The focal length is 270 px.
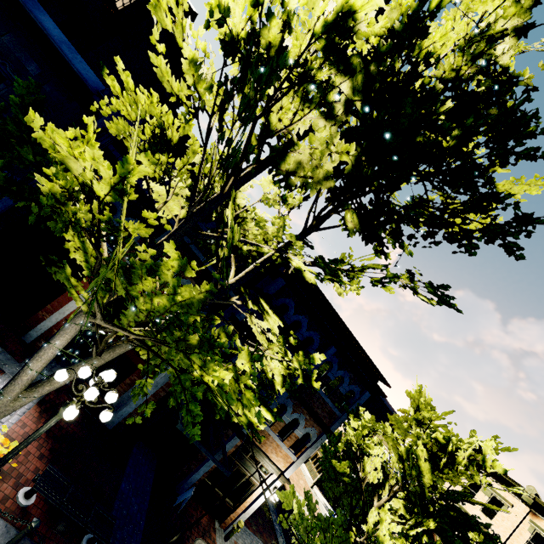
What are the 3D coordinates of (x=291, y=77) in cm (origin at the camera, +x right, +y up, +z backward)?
(32, 324, -454)

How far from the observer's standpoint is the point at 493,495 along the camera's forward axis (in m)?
23.7

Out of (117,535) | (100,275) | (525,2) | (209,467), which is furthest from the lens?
(209,467)

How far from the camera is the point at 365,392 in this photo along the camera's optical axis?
13.0 metres

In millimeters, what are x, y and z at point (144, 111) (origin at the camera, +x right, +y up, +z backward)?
(-2978, 3730, -6332)

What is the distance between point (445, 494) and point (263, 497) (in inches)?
298

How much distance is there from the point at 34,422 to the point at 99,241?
23.2 feet

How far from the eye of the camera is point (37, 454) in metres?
7.34

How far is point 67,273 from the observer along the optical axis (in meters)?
5.62

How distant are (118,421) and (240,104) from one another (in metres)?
11.7

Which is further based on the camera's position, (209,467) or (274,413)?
(209,467)

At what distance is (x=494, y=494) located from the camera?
77.3 ft

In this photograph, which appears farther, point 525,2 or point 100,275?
point 525,2

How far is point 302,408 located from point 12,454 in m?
9.85

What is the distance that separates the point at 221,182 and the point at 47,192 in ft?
15.1

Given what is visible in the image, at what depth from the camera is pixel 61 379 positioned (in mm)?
5520

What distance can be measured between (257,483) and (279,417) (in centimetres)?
853

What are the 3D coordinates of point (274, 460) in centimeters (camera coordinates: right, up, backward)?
(13, -841, -1215)

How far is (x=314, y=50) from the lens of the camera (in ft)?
15.4

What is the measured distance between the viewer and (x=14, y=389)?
582 centimetres

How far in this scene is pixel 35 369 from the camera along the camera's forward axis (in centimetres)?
587

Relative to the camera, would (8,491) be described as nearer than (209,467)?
Yes

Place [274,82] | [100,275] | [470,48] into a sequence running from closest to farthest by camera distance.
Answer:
[274,82], [100,275], [470,48]
